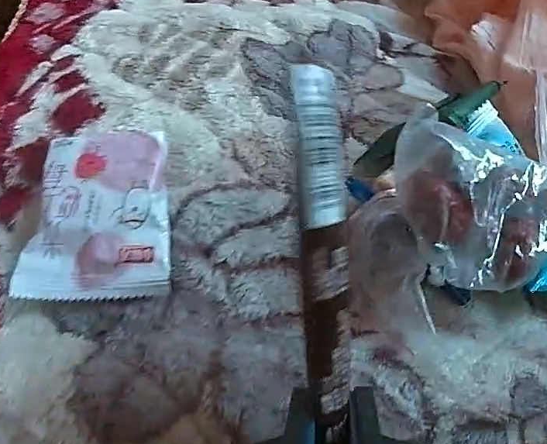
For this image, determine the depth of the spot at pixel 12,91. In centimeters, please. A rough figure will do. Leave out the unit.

25

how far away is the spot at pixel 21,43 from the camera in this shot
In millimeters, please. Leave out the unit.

283

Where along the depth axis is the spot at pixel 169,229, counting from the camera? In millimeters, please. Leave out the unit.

191

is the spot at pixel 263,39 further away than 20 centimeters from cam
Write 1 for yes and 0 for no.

1

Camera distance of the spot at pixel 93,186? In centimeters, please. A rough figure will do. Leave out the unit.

18

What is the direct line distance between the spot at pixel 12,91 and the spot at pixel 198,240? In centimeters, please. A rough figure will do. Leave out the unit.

17

